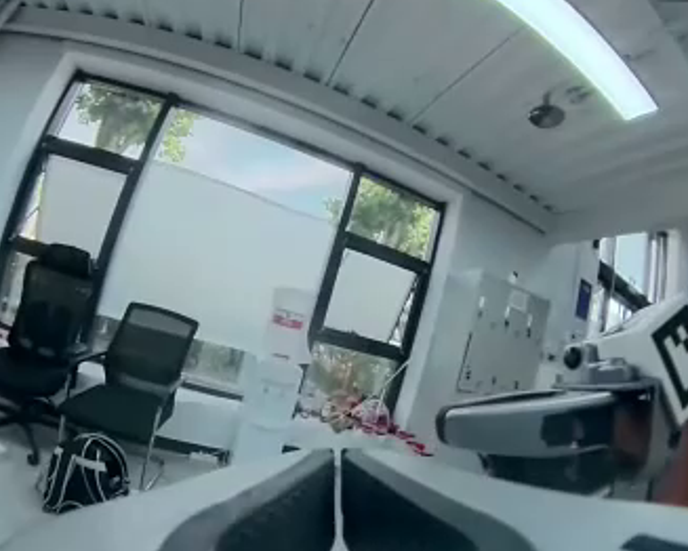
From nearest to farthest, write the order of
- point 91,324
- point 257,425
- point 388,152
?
point 257,425 → point 91,324 → point 388,152

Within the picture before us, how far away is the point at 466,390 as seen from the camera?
6.797 ft

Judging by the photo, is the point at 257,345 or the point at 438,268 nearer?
the point at 257,345

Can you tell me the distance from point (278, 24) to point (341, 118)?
0.83m

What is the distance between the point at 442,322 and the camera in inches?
95.33

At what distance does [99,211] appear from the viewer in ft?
6.80

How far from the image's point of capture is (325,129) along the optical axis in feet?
7.76

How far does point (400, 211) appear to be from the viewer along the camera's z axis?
2.89 metres

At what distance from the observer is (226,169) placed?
2411 mm

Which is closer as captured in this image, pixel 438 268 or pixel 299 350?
pixel 299 350

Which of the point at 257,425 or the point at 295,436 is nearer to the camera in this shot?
the point at 257,425

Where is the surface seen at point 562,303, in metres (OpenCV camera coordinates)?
(2.481, 0.306, 3.162)

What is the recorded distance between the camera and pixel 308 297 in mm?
2033

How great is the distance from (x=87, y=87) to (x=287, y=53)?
1.79 m

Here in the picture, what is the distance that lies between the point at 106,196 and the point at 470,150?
119.28 inches

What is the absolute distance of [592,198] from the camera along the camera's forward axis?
8.196 ft

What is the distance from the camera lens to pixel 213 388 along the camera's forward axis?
88.63 inches

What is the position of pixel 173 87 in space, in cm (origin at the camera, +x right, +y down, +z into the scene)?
(-134.2, -151.1, 211.6)

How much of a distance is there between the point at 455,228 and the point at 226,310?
6.784 ft

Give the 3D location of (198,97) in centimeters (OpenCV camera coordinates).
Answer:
(-116.5, -145.2, 223.1)

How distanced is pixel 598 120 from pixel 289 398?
2724 mm

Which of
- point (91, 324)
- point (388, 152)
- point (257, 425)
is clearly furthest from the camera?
point (388, 152)

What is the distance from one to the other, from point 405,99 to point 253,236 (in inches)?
62.20
